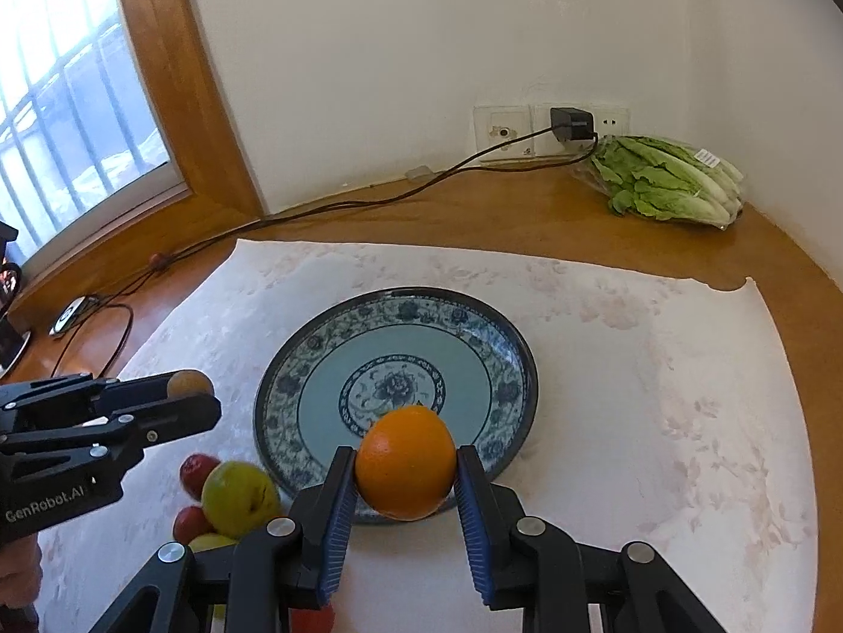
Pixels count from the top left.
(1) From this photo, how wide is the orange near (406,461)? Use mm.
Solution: 31 mm, roughly.
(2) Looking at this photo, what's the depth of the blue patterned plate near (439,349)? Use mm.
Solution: 251 mm.
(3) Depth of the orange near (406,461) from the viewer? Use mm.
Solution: Approximately 106 mm.
